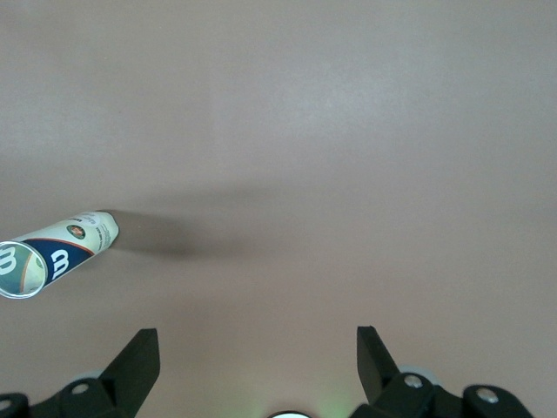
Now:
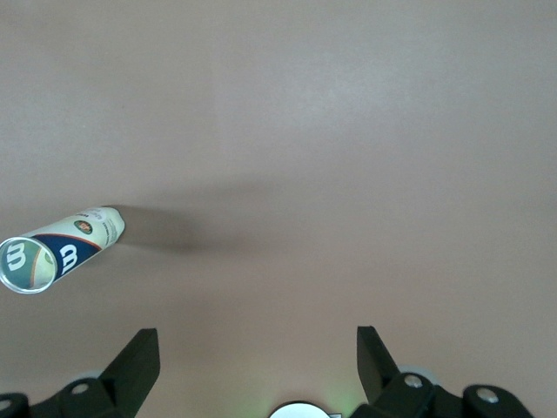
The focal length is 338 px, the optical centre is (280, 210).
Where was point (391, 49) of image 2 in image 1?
[388, 60]
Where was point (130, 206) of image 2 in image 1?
[124, 211]
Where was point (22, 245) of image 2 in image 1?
[12, 249]
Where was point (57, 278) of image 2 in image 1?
[47, 283]
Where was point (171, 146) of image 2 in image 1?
[167, 152]
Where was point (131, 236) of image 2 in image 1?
[125, 241]
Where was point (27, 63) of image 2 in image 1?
[25, 66]
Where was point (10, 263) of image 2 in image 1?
[0, 267]
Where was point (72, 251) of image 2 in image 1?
[64, 256]
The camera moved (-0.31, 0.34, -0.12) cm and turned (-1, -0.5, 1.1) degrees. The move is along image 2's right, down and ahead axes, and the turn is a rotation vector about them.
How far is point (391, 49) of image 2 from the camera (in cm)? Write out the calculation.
Same point in image 1: (388, 60)
Lens distortion: small
With the camera's turn undone = (388, 60) rotated by (1, 0.5, -1.1) degrees = (389, 50)
Shift in x = 389 - 391 = -2 px, too small to triangulate
Depth ~ 55.6 cm
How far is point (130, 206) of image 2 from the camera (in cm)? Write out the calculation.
Same point in image 1: (124, 211)
Lens distortion: small
With the camera's turn undone = (124, 211) rotated by (1, 0.5, -1.1) degrees = (128, 208)
Shift in x = 128 - 130 = -2 px, too small to triangulate
Depth ~ 61.4 cm
